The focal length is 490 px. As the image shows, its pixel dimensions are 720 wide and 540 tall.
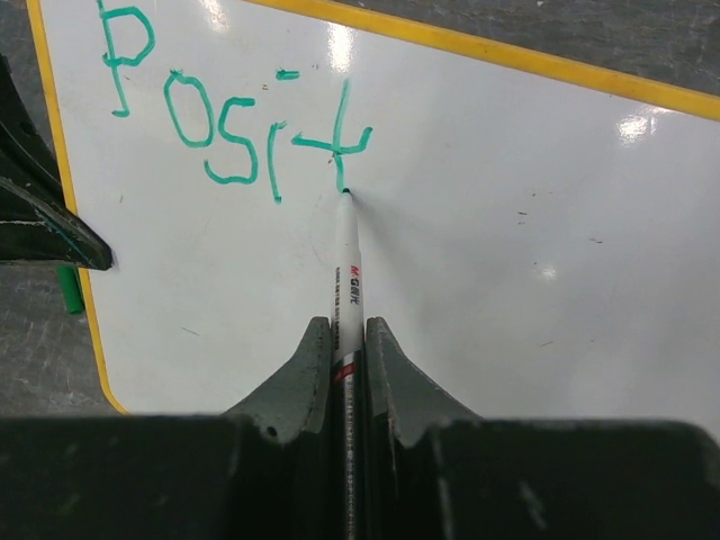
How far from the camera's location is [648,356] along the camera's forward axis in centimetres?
18.0

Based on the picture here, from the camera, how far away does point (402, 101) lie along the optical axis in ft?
0.538

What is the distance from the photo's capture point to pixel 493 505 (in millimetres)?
31

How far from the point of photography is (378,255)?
0.197 m

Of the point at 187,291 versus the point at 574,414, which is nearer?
the point at 574,414

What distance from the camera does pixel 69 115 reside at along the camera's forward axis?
216 mm

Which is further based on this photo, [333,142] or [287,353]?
[287,353]

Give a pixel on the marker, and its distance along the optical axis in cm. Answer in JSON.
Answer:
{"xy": [344, 259], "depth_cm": 15.7}

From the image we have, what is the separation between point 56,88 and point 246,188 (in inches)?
3.81

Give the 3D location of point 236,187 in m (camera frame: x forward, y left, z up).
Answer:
(0.205, 0.052, 0.035)

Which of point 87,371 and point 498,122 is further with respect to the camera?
point 87,371

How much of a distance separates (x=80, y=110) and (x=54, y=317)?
0.246m

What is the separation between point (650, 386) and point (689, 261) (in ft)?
0.179

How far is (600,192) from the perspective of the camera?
158 mm

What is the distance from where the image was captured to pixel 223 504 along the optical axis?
0.101 ft

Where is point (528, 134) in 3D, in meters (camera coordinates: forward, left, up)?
(0.156, -0.054, 0.044)

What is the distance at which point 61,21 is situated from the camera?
0.192 m

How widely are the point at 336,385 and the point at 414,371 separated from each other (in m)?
0.017
